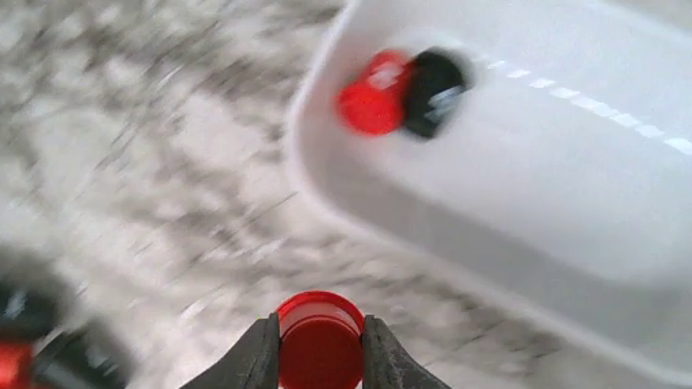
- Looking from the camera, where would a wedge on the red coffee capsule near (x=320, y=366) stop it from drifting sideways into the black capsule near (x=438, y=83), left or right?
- right
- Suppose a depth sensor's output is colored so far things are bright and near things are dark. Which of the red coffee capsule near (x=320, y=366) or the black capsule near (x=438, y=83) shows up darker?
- the red coffee capsule
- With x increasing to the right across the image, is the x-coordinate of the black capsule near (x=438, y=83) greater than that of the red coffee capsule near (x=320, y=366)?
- yes
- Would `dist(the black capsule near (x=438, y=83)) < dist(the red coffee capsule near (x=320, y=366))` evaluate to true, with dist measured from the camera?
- no
